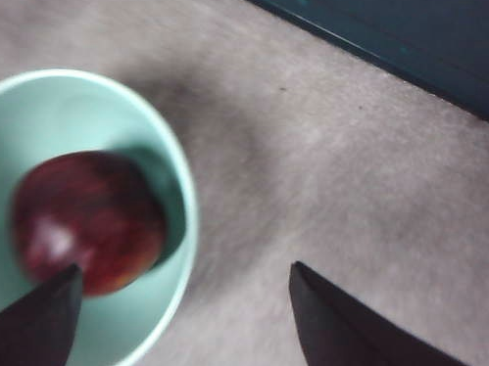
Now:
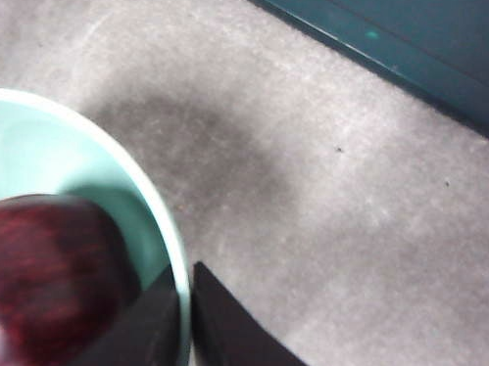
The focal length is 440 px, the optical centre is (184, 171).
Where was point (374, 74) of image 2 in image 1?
[306, 31]
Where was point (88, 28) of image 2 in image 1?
[89, 10]
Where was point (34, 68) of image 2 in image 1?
[46, 43]
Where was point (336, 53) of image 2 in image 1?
[278, 17]
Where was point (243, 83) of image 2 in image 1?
[210, 44]
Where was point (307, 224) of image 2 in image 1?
[261, 146]
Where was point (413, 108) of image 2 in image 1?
[334, 54]
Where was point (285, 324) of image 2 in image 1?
[246, 223]
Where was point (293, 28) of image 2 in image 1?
[245, 0]
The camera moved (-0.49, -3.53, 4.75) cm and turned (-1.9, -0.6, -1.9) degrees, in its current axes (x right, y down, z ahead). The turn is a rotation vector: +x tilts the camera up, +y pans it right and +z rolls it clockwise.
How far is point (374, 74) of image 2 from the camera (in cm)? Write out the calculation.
In image 1: (306, 31)
Lens distortion: small
Without the rotation = (306, 31) rotated by (1.9, 0.6, 1.9) degrees = (317, 19)
Disparity in x = 317 - 374 = -57 px
Pixels from centre = 317 - 184 = 133 px
Depth = (focal length × move right - pixels from centre × move ahead) / disparity = (440 × (-0.49) - 133 × 4.75) / (-57) = (-215.6 - 631.75) / (-57) = -847.35 / (-57) = 14.9 cm
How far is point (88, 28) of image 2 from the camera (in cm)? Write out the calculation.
In image 1: (89, 10)
Lens distortion: small
Without the rotation = (89, 10) rotated by (1.9, 0.6, 1.9) degrees = (98, -9)
Disparity in y = -9 - 28 = -37 px
Pixels from centre = -9 - 171 = -180 px
Depth = (focal length × move down - pixels from centre × move ahead) / disparity = (440 × (-3.53) - (-180) × 4.75) / (-37) = (-1553.2 - (-855)) / (-37) = -698.2 / (-37) = 18.9 cm
